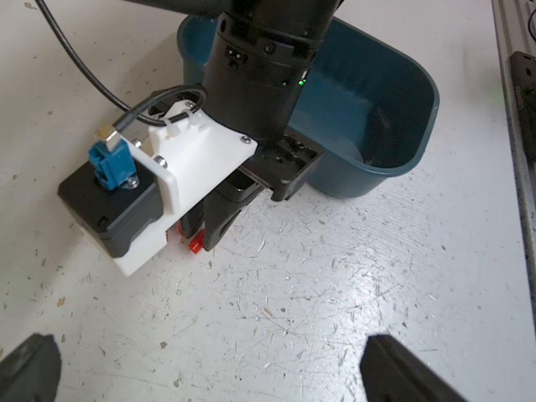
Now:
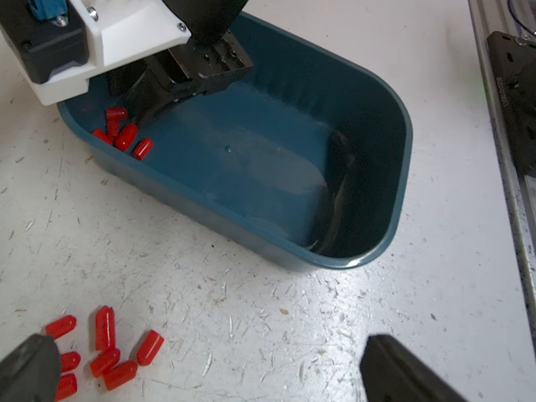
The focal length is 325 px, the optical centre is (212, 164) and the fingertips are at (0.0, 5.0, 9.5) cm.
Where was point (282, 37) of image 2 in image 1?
[340, 26]
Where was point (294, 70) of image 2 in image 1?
[346, 56]
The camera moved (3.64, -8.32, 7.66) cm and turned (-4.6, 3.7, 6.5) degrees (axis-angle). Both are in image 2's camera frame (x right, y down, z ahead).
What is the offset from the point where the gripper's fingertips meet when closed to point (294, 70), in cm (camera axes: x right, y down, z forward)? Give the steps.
Match in image 1: (346, 56)
Lens distortion: small
Without the rotation = (346, 56) rotated by (4.6, -3.7, -6.5) degrees = (311, 15)
Shift in y = 15 - 70 = -55 px
Pixels from centre = 15 - 164 = -149 px
Depth = (focal length · move down - pixels from centre · move ahead) / shift = (325 · (-8.32) - (-149) · 7.66) / (-55) = (-2704 - (-1141.34)) / (-55) = -1562.66 / (-55) = 28.4 cm
Right of the camera ≈ 7.2 cm
Down from the camera ≈ -7.7 cm
Offset = (right, down, depth) - fingertips = (7.2, -7.7, 28.4) - (0.0, 5.0, 9.5) = (7.2, -12.7, 18.9) cm
Between the fingers? no
